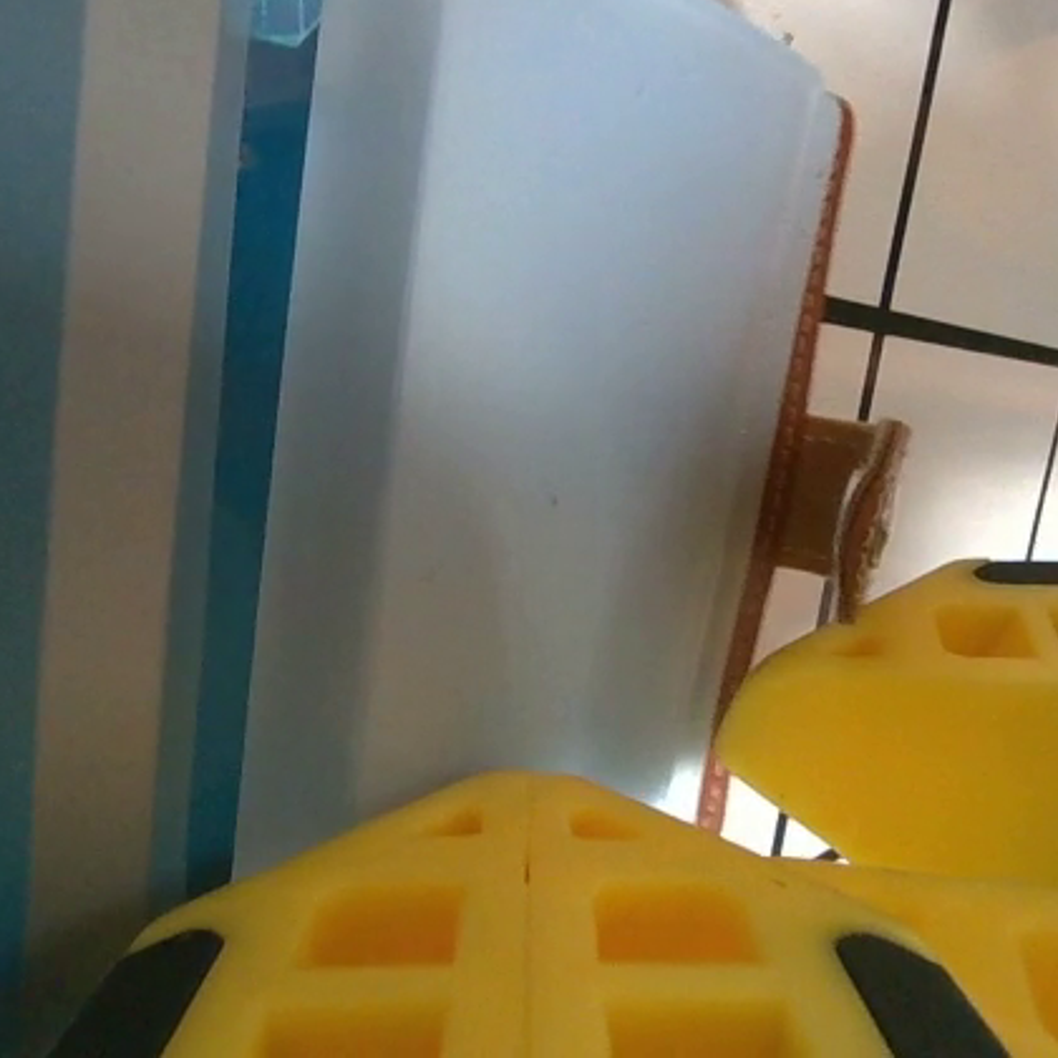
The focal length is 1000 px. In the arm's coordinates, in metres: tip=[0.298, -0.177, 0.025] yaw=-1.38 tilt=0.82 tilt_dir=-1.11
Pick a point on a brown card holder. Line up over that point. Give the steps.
Brown card holder: at (835, 467)
Where the gripper would land: (479, 792)
Error right in the picture ≈ 0.053 m
Error up in the picture ≈ 0.024 m
Picture right, in the arm's axes = (cos(yaw), sin(yaw)) = (cos(-1.38), sin(-1.38)) = (0.190, -0.982)
Picture up, in the arm's axes = (-sin(yaw), cos(yaw)) = (0.982, 0.190)
Move = error right × picture right + error up × picture up = 0.053 × (0.190, -0.982) + 0.024 × (0.982, 0.190) = (0.034, -0.047) m
New position = tip + move = (0.298, -0.177) + (0.034, -0.047) = (0.332, -0.224) m
Length of the move = √(0.034² + (-0.047)²) = 0.058 m
Lined up already (within 0.02 m)? 0.058 ≥ 0.02, so no
